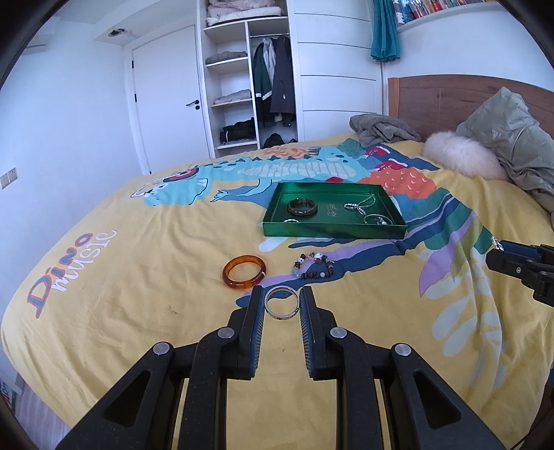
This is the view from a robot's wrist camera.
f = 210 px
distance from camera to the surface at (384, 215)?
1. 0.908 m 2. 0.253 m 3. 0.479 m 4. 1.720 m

3. 0.479 m

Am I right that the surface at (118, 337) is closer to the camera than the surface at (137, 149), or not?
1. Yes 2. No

1. Yes

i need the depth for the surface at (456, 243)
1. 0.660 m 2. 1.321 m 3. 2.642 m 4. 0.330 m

4. 0.330 m

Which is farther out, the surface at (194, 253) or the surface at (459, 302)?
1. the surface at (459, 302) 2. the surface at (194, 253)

2. the surface at (194, 253)

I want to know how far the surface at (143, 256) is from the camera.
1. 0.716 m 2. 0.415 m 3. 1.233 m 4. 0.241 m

2. 0.415 m

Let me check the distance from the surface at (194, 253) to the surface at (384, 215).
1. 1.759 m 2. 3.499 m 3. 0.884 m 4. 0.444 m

4. 0.444 m

